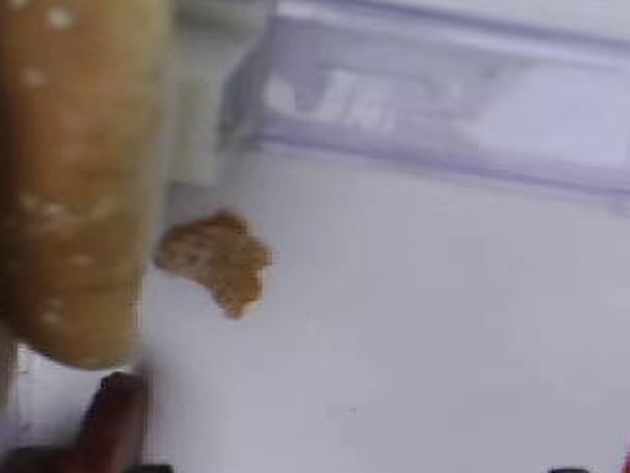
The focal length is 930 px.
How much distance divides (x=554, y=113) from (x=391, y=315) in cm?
5.9

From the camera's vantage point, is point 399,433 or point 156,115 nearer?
point 156,115

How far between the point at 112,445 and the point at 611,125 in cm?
12.4

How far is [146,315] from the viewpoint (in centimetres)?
22.3

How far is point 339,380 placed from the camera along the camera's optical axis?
0.744 ft

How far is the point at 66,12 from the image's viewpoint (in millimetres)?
118

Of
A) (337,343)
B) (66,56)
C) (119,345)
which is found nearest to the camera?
(66,56)

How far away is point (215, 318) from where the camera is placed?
0.729 ft

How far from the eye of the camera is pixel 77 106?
0.119 meters

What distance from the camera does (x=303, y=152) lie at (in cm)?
20.2

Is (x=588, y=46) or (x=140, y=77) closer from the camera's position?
(x=140, y=77)

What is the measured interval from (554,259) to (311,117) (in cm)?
6.3

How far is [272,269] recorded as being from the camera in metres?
0.215

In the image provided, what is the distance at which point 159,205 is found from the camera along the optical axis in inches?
5.47

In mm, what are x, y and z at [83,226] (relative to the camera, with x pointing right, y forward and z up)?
(-31, 126, 1)

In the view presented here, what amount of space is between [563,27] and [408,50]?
3.1 centimetres

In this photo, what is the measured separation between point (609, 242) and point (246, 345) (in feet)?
0.289

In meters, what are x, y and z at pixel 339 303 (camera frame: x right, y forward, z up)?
(0.006, 0.218, -0.016)

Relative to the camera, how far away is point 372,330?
0.220 m

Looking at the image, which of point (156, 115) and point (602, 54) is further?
point (602, 54)

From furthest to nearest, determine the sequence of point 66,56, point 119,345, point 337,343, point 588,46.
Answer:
point 337,343 > point 588,46 > point 119,345 > point 66,56

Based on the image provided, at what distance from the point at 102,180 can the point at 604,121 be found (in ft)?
0.370

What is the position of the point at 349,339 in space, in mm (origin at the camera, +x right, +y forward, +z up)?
(8, 222, -25)
